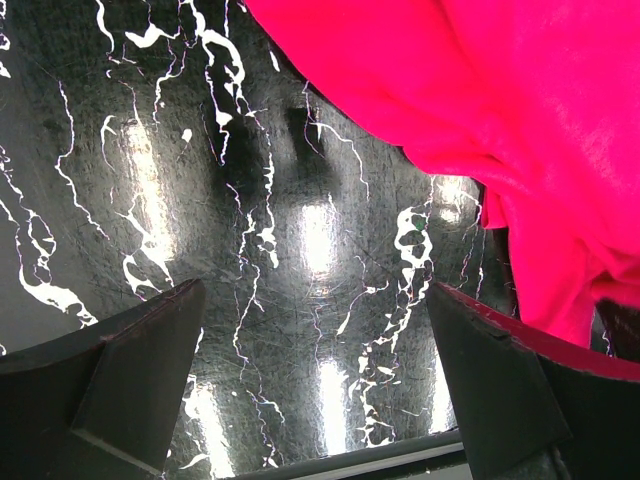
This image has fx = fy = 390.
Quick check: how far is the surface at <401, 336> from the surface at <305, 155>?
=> 15 cm
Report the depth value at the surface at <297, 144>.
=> 22 cm
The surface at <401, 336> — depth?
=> 28 cm
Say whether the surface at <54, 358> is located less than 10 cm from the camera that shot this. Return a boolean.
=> true
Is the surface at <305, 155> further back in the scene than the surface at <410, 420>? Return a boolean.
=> false
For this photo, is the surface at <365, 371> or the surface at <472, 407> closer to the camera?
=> the surface at <472, 407>
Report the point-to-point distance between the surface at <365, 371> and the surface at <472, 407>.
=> 18 cm
